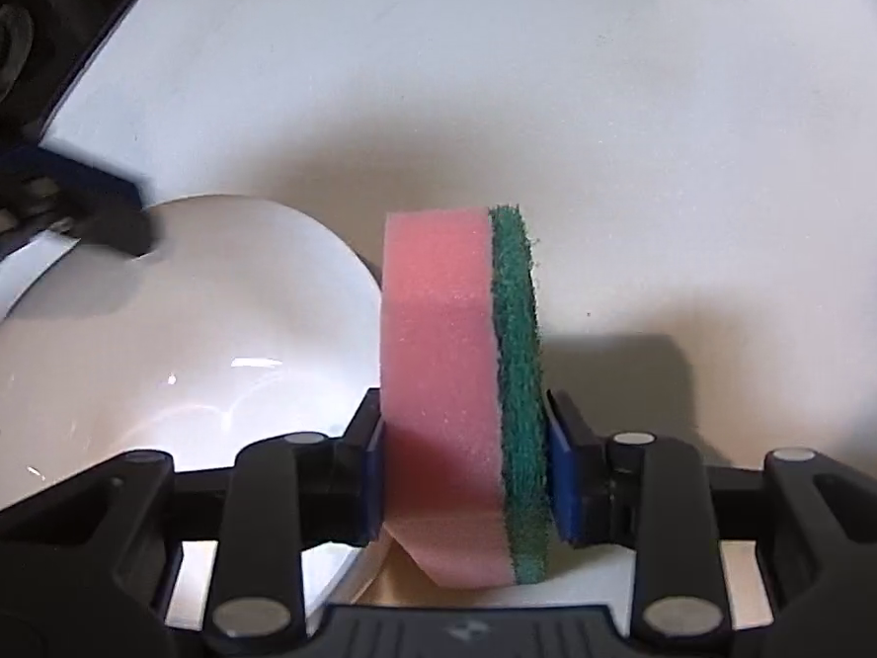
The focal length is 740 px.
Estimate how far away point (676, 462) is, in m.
0.09
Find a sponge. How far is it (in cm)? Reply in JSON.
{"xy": [457, 350], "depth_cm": 13.0}
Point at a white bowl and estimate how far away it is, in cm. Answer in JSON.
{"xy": [204, 346], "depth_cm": 25.2}
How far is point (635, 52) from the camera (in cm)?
34.3
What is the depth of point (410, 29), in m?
0.38
